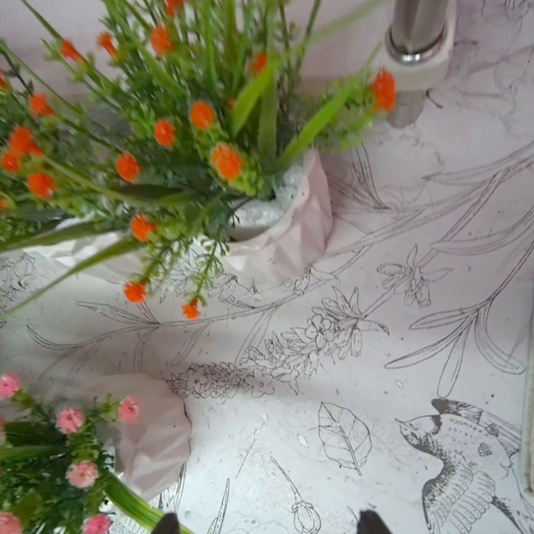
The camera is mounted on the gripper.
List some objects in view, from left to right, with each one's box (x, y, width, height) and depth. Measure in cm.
white flower pot: [27, 150, 307, 140]; 22.1 cm
white flower pot: [49, 373, 143, 127]; 23.7 cm

